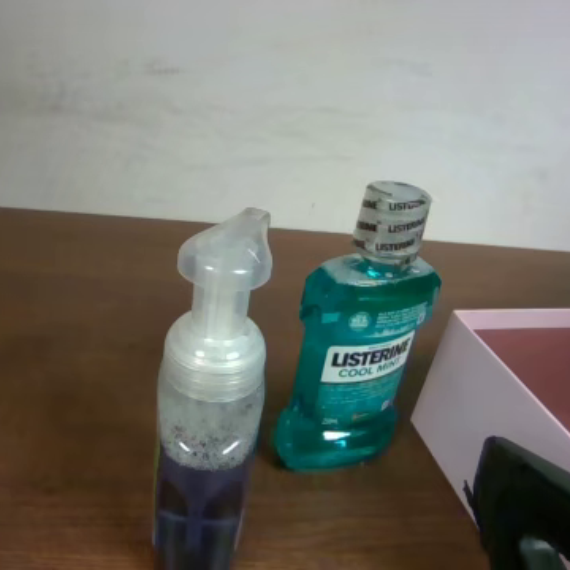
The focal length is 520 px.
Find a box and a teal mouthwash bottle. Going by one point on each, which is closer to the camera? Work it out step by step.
Box: pixel (526, 363), depth ≈ 33.0 cm
Teal mouthwash bottle: pixel (372, 287), depth ≈ 24.6 cm
Depths: 24.6 < 33.0
Closer: teal mouthwash bottle
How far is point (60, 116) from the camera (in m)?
0.559
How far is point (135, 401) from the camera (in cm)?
35.3
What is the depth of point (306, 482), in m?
0.306
